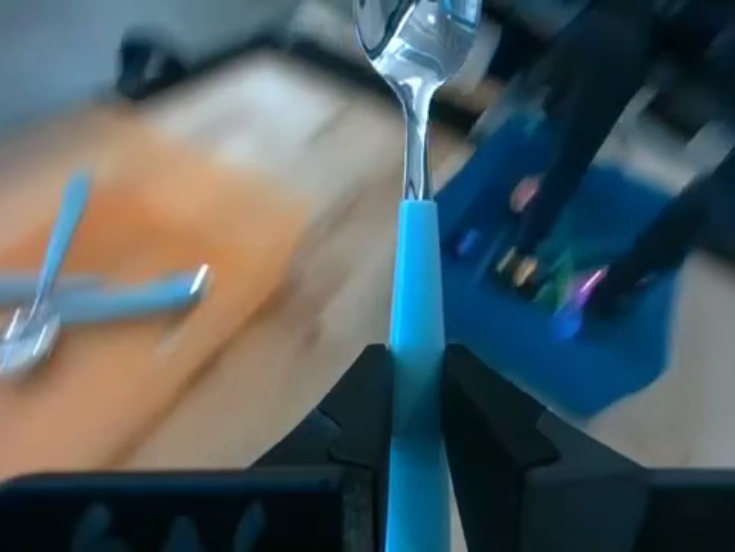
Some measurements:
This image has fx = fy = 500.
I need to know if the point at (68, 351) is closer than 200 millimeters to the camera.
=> no
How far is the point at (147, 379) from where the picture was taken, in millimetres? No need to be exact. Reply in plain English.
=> The point at (147, 379) sits about 287 millimeters away.
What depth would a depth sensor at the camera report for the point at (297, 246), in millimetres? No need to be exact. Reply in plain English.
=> The point at (297, 246) sits about 398 millimeters away.
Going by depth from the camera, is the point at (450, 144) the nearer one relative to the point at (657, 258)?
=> no
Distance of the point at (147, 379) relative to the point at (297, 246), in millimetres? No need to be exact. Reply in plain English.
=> That's roughly 157 millimeters.
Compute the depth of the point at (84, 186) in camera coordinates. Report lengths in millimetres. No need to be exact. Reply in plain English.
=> Maybe 359 millimeters.
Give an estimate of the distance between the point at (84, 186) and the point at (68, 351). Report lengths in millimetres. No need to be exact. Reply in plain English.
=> Estimated: 131 millimeters.
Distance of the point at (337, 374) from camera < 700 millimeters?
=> yes
